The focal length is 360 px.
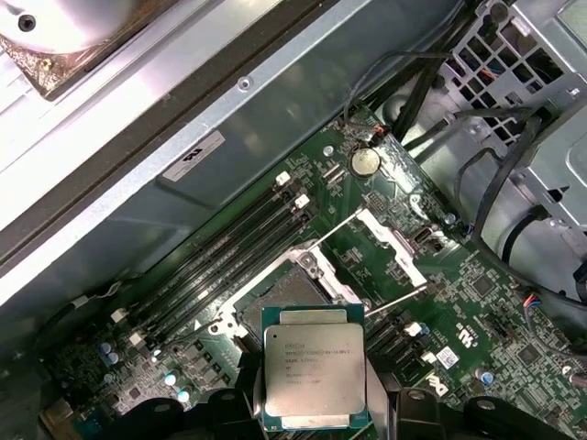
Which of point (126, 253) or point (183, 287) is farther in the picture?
point (183, 287)

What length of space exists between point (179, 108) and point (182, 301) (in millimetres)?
179

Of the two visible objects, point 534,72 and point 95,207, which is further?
point 534,72

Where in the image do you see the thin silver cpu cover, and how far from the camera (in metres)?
[391,240], 0.258 metres

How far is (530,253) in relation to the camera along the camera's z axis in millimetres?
275

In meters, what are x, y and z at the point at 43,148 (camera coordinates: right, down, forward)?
(-0.207, -0.064, 0.297)

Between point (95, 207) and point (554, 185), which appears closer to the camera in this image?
point (95, 207)

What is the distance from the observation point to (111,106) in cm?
29.7

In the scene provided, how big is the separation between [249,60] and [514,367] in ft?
0.890

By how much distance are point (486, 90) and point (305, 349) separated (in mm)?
218

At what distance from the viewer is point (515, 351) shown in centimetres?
25.8

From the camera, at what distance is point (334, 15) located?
0.392 ft

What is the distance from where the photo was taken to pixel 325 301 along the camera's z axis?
25.7 cm

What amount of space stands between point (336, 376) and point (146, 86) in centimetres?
27.0

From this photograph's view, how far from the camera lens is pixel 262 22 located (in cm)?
11.9

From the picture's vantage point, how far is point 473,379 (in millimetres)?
258

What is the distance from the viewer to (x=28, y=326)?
19.7 cm

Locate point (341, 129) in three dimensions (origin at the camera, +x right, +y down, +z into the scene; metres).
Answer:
(0.036, -0.071, 0.269)
